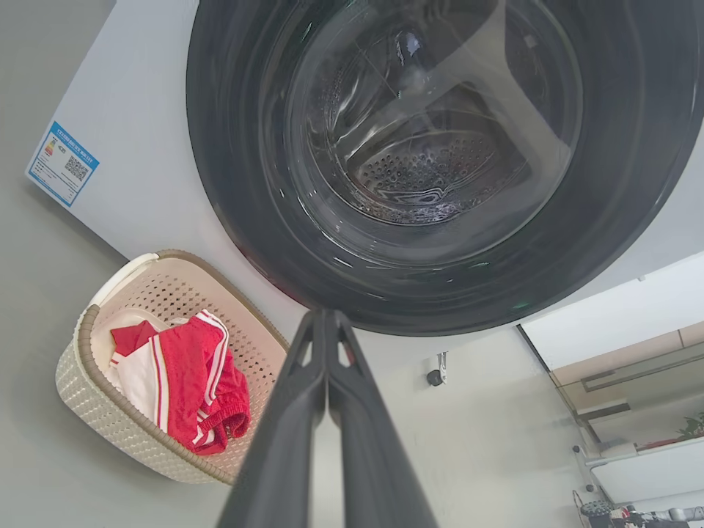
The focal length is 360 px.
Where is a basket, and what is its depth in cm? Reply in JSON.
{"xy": [167, 284], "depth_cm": 48.1}
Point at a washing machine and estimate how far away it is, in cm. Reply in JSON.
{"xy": [431, 163], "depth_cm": 39.5}
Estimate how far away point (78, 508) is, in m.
0.36
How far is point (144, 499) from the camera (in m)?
0.41
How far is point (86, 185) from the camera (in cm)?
45.1
